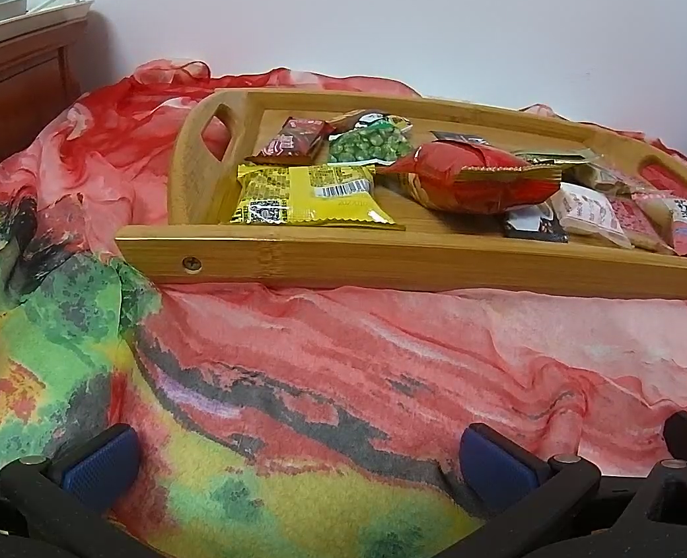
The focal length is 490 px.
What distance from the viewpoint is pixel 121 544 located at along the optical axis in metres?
0.061

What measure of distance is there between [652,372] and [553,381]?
6.1 centimetres

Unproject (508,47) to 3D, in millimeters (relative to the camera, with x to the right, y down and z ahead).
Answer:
(233, -324, 607)

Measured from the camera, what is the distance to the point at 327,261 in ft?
0.653

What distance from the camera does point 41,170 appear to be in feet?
1.066

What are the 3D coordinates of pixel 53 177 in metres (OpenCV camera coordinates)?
(-0.210, -0.078, 0.311)

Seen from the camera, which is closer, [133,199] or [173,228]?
[173,228]

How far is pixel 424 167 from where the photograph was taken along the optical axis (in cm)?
24.5

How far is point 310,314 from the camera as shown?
0.635 feet

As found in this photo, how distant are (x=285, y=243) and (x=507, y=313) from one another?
98 mm

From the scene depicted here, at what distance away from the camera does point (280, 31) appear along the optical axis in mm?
598

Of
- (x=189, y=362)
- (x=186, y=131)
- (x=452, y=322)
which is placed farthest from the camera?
(x=186, y=131)

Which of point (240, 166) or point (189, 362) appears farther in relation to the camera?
point (240, 166)

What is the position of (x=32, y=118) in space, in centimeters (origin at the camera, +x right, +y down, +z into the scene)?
(-33.1, -18.1, 43.7)

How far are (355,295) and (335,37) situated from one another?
52.1 centimetres

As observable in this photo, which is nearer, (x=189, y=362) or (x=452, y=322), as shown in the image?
(x=189, y=362)

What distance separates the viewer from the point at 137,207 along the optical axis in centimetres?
25.4

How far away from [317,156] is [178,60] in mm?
453

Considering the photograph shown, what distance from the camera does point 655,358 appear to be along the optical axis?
0.192m

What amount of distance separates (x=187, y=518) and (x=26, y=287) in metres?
0.142

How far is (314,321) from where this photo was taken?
0.629 feet

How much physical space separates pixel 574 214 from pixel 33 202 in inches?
12.17

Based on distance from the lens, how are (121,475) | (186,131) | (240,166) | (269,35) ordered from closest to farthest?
(121,475) → (186,131) → (240,166) → (269,35)
